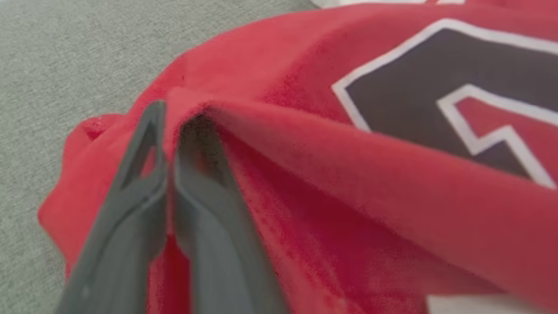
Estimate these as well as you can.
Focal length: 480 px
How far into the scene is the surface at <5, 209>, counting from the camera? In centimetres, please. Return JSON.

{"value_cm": 16.8}

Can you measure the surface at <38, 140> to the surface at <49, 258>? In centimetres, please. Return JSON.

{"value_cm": 5.7}

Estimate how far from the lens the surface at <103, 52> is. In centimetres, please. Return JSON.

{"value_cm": 22.9}

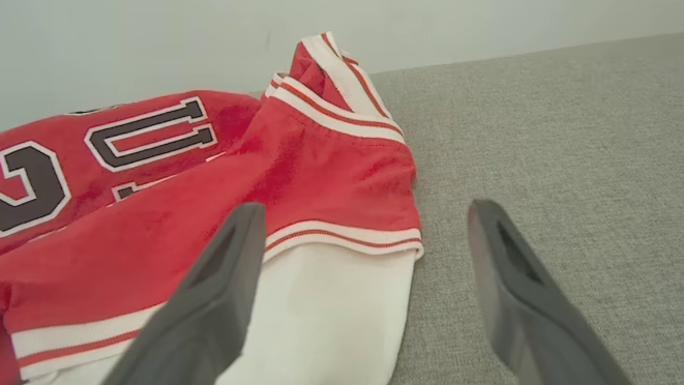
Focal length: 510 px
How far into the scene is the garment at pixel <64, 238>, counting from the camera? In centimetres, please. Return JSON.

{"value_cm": 22.1}

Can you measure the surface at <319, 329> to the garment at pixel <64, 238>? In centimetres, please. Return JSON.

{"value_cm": 11.8}

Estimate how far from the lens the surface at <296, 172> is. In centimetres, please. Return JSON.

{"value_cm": 25.4}

